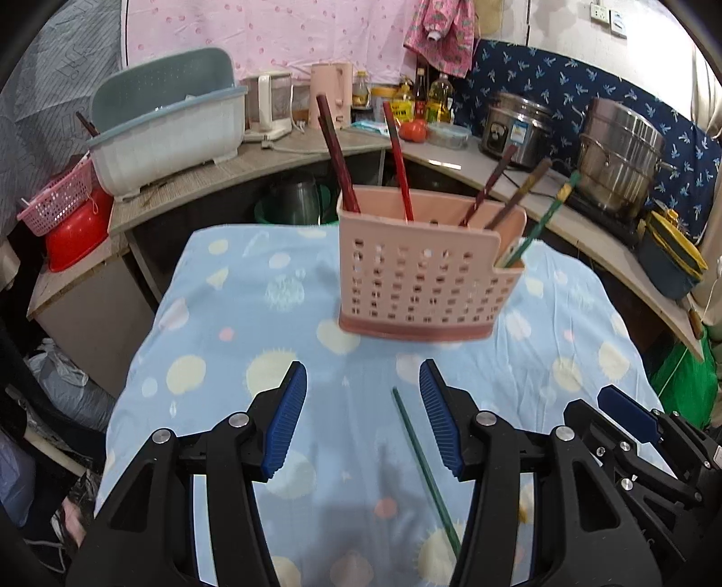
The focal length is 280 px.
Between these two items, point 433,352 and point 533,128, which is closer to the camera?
point 433,352

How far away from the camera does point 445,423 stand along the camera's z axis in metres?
0.084

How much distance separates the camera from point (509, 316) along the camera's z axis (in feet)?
1.106

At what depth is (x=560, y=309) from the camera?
0.335 metres

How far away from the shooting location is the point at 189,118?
42.1 cm

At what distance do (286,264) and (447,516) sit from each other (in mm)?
346

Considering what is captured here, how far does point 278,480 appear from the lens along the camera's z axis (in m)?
0.191

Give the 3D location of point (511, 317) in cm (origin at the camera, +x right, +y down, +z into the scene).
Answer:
(20.2, 3.3, 33.6)

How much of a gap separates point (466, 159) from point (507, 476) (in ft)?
3.013

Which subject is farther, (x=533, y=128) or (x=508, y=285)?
(x=533, y=128)

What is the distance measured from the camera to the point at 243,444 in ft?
0.223

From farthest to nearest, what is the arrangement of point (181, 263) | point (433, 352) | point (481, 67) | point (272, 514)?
point (481, 67) → point (181, 263) → point (433, 352) → point (272, 514)

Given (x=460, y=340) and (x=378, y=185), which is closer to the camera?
(x=460, y=340)

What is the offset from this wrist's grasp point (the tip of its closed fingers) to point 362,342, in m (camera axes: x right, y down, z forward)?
(0.000, 0.019, 0.171)

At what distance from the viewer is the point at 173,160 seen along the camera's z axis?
1.534ft

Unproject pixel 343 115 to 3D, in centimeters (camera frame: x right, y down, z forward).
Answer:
(-6.3, -59.7, 79.7)

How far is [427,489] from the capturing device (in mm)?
191

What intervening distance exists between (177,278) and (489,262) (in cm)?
41.0

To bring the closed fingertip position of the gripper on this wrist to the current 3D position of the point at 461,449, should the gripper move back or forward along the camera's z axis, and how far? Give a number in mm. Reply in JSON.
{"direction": "back", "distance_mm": 64}

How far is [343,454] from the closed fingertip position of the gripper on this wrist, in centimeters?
13.6

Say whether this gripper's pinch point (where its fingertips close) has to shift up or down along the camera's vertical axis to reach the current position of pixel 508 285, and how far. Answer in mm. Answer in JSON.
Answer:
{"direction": "up", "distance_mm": 43}

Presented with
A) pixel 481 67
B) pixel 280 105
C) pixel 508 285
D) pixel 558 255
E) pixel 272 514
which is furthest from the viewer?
pixel 481 67

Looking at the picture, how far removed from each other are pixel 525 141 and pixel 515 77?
1.357 feet

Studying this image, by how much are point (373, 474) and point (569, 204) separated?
32.99 inches

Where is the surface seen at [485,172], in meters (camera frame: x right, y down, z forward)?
(0.362, -0.352, 0.701)

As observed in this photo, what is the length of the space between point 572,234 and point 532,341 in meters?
0.380

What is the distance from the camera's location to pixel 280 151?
0.617 m
